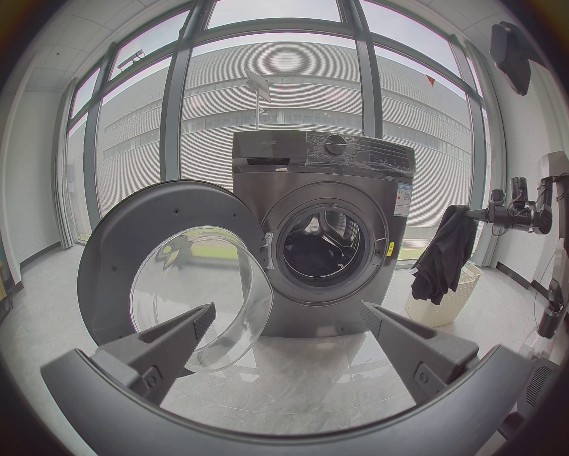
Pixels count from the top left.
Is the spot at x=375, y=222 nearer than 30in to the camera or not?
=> yes
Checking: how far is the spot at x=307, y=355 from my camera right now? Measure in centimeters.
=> Looks like 54.9cm.
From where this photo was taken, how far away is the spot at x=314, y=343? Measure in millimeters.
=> It's about 607mm away.
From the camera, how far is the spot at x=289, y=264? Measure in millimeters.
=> 648mm, roughly.
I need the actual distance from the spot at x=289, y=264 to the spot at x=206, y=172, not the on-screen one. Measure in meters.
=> ~0.932m
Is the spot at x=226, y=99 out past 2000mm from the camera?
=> no
